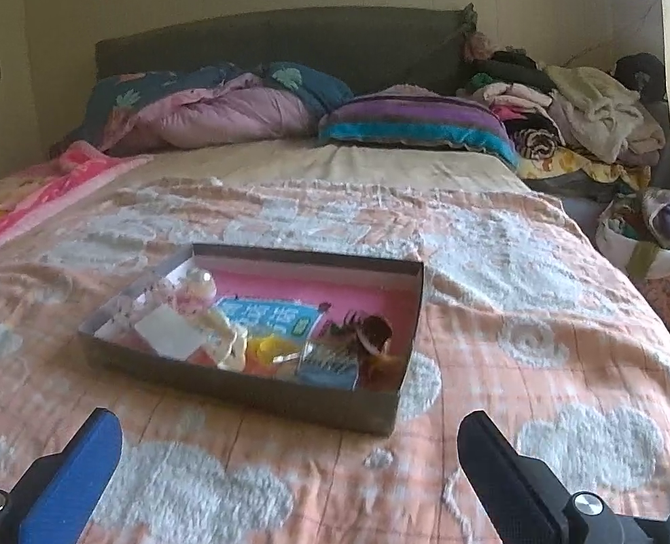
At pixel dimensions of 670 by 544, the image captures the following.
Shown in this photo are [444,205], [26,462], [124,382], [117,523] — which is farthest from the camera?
[444,205]

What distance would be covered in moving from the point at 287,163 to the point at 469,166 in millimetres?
491

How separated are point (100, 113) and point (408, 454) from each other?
157.9 centimetres

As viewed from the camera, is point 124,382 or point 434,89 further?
point 434,89

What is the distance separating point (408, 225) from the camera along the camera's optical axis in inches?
26.62

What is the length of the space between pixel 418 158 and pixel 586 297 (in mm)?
785

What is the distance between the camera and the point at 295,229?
658 millimetres

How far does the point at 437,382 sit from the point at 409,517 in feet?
0.43

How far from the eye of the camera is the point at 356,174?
3.192 ft

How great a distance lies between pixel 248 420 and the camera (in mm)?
302

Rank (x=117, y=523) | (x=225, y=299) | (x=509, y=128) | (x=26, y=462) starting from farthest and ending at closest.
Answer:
(x=509, y=128) > (x=225, y=299) > (x=26, y=462) > (x=117, y=523)

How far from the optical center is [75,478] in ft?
0.25

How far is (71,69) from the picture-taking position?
7.065 ft

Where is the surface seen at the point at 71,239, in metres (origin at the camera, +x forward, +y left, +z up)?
(0.656, 0.482, 0.068)

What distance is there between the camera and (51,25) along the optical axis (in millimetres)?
1994

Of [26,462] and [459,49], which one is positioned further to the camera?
[459,49]

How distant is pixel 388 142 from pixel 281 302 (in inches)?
37.54

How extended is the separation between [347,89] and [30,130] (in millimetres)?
2338

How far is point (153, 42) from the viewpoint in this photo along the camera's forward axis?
2.00m

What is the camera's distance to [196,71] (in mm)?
1423

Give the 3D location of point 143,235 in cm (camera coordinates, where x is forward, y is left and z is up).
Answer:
(63.6, 31.4, 6.4)

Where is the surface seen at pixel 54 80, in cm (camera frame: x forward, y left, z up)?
(218.0, 188.5, 138.1)

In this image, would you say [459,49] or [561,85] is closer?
[561,85]
